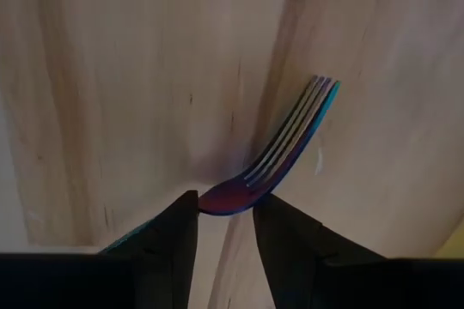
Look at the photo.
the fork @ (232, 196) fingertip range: 0.007m.
